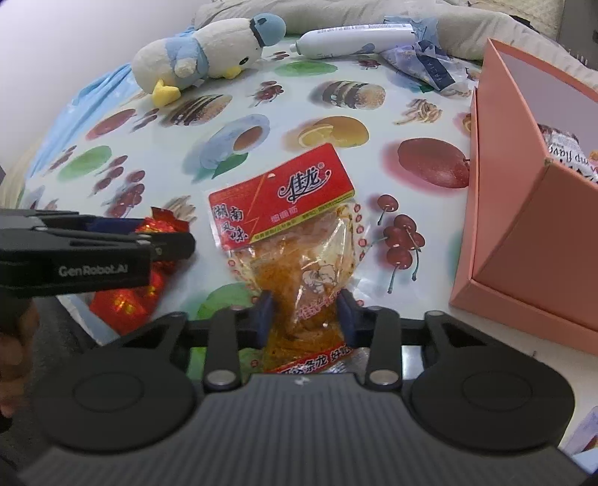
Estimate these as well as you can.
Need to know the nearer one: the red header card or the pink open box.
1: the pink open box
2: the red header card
1
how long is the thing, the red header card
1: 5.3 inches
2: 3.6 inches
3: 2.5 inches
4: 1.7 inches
2
